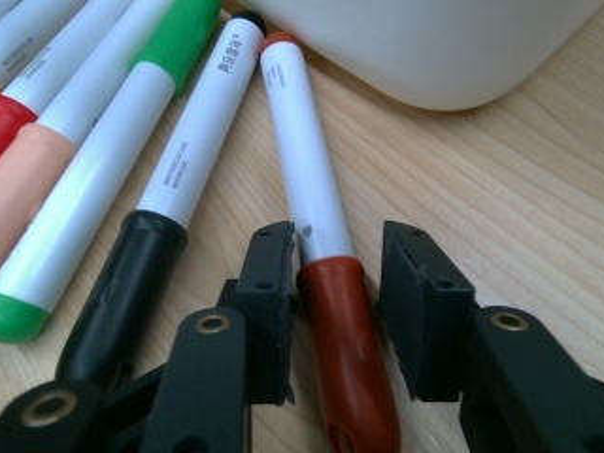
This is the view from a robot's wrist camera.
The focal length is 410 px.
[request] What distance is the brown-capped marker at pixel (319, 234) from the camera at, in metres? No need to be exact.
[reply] 0.09
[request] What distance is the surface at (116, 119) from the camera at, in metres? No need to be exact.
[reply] 0.12
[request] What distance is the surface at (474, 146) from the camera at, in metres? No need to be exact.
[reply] 0.14
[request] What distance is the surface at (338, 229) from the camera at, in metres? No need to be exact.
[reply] 0.09
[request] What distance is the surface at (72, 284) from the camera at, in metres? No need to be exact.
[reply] 0.11
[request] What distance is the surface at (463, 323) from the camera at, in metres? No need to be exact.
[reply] 0.07
